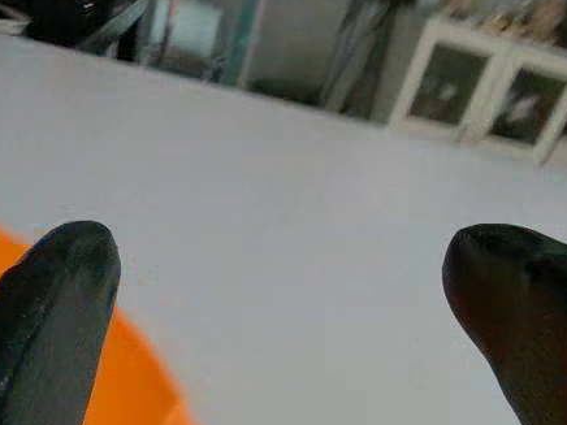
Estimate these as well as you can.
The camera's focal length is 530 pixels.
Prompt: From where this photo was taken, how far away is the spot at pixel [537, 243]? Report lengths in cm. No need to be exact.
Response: Close to 9 centimeters.

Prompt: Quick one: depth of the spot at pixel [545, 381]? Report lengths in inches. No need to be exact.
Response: Somewhere near 3 inches.

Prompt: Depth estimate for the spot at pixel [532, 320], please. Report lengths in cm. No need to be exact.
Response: About 8 centimeters from the camera.

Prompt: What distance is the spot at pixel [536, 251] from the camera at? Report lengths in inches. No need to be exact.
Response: About 3 inches.

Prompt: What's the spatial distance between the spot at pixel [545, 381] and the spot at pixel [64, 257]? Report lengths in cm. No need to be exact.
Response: Roughly 8 centimeters.

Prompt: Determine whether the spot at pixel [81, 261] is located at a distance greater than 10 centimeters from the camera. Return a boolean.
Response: false

